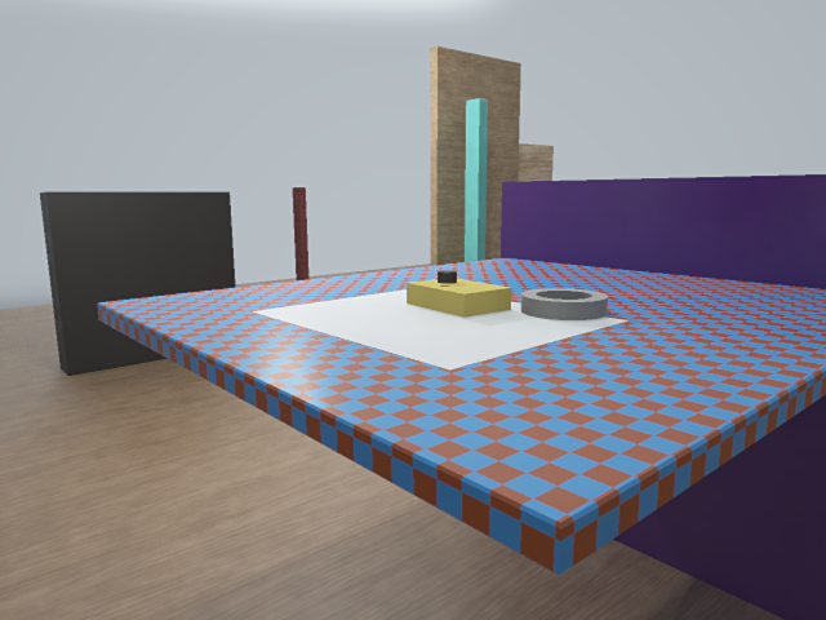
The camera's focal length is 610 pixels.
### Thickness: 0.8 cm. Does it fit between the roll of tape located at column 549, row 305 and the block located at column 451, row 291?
yes

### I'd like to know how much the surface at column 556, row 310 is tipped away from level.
90 degrees

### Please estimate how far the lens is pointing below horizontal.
11 degrees

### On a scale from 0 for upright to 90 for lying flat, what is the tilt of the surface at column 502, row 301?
0 degrees

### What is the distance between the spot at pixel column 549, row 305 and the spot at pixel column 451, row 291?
13.2 cm

